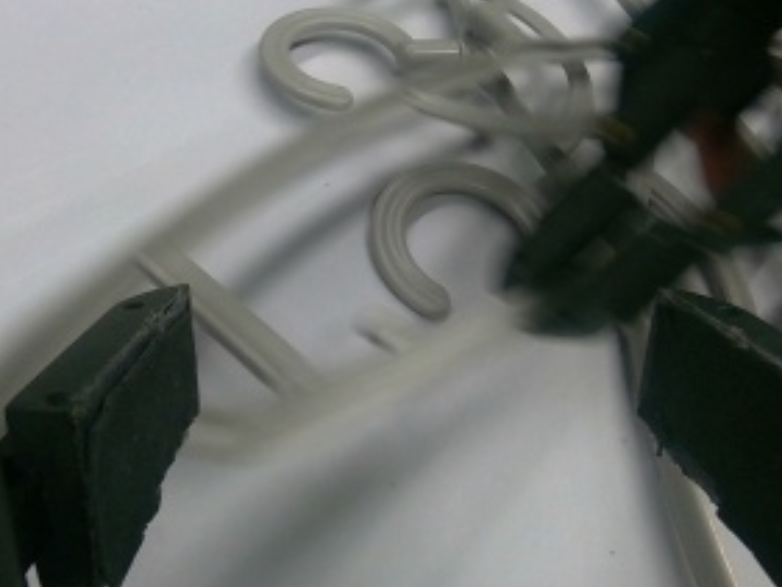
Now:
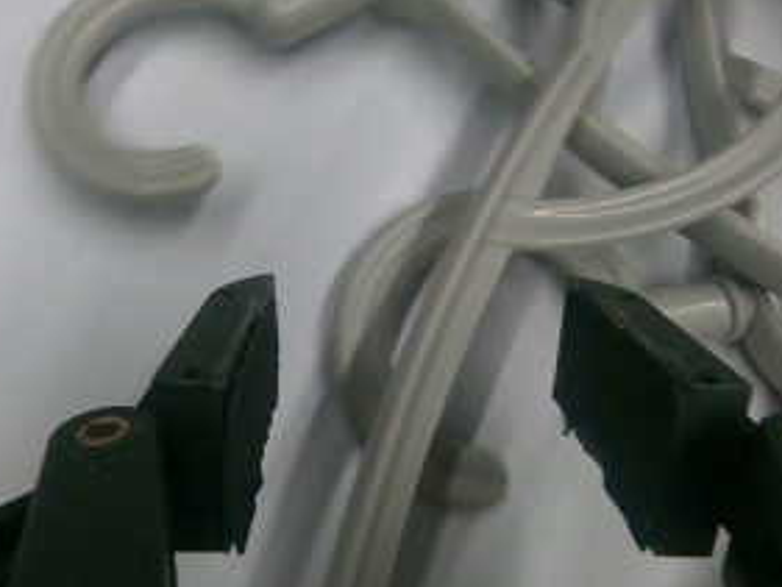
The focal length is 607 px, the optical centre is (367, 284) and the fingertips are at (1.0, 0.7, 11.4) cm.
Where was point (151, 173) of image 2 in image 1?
[318, 89]
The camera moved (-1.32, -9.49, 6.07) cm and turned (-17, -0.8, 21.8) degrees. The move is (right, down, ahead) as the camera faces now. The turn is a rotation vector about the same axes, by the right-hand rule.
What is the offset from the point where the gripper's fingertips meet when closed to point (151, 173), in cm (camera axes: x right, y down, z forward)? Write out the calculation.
Match in image 1: (318, 89)
Lens distortion: small
Without the rotation = (318, 89) rotated by (17, 0.8, -21.8) degrees = (203, -94)
Disparity in y = -94 - 173 = -267 px
Pixels from centre = -94 - 284 = -378 px
Depth = (focal length * move down - pixels from centre * move ahead) / disparity = (607 * (-9.49) - (-378) * 6.07) / (-267) = (-5760.43 - (-2294.46)) / (-267) = -3465.97 / (-267) = 13.0 cm
Right of the camera = (x - centre x) * depth / focal length = (151 - 367) * 13.0 / 607 = -4.6 cm
Down from the camera = (y - centre y) * depth / focal length = (173 - 284) * 13.0 / 607 = -2.4 cm
Offset = (right, down, depth) - fingertips = (-4.6, -2.4, 13.0) - (1.0, 0.7, 11.4) = (-5.6, -3.1, 1.6) cm
Is that point where the fingertips would close? no
